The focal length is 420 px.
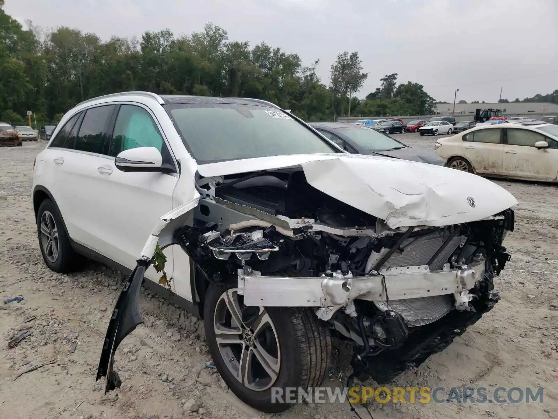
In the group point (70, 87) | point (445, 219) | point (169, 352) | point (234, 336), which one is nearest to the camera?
point (445, 219)

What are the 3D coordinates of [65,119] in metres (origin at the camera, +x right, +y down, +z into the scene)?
(-2.33, -0.98, 4.56)

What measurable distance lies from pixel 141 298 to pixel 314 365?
232 cm

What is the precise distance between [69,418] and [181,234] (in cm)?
125

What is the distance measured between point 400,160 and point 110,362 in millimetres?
2071

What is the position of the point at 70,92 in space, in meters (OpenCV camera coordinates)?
(-31.01, -17.38, 62.03)

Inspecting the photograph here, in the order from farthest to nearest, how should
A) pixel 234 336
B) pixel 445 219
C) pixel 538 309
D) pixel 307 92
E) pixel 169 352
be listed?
pixel 307 92 > pixel 538 309 > pixel 169 352 > pixel 234 336 > pixel 445 219

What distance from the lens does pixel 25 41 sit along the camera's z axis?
209 ft

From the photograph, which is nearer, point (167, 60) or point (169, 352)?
point (169, 352)

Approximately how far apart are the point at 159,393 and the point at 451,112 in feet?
279

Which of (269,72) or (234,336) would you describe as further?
(269,72)

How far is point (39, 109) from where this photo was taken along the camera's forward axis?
57.6 metres

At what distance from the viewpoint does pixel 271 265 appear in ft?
7.38

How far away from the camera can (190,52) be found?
63.8 m

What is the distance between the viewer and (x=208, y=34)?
229ft

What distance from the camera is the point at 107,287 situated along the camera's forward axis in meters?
4.20

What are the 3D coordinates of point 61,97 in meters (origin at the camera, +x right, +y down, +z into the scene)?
(-31.88, -16.47, 61.31)

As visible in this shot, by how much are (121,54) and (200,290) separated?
6725 centimetres

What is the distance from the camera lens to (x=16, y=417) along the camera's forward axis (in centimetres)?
244

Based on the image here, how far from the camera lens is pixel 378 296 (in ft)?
6.89

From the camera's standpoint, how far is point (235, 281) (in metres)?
2.33

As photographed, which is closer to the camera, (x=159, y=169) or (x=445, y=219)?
(x=445, y=219)

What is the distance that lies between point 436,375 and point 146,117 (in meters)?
2.83
